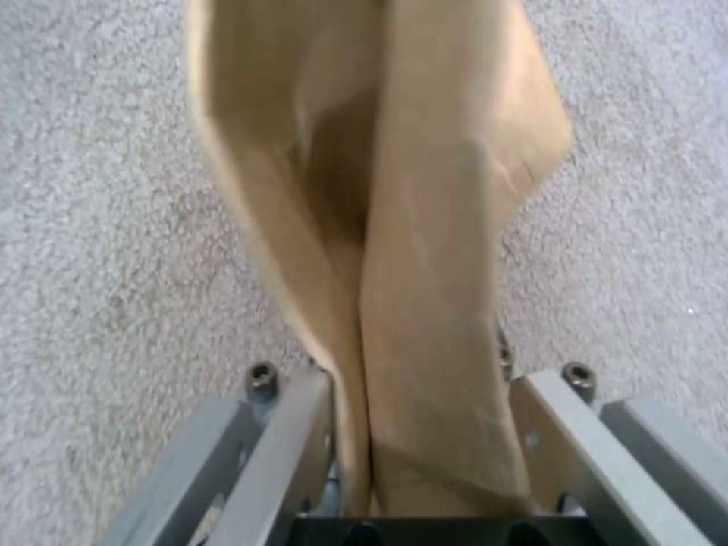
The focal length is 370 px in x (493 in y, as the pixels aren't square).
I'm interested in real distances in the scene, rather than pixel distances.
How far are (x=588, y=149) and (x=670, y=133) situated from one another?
56mm

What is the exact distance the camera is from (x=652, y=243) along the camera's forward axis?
195 millimetres

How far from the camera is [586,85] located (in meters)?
0.194

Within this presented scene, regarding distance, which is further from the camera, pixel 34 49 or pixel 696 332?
pixel 696 332

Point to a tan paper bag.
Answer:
(410, 227)

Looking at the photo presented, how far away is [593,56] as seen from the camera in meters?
0.196

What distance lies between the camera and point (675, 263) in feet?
0.646

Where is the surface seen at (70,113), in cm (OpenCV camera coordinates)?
(-12.0, -4.9, 15.0)

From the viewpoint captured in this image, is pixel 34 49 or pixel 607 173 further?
pixel 607 173

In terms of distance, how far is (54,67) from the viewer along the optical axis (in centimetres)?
15.0

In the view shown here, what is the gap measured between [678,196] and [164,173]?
0.855 ft

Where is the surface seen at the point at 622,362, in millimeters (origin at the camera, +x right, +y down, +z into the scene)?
(130, 34, 186)

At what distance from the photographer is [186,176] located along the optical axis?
0.517 ft

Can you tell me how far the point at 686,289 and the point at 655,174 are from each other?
4.9cm

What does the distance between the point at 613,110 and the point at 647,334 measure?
0.090 meters

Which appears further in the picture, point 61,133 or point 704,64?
point 704,64

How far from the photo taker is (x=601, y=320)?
0.608 feet

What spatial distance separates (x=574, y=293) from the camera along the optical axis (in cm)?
18.3
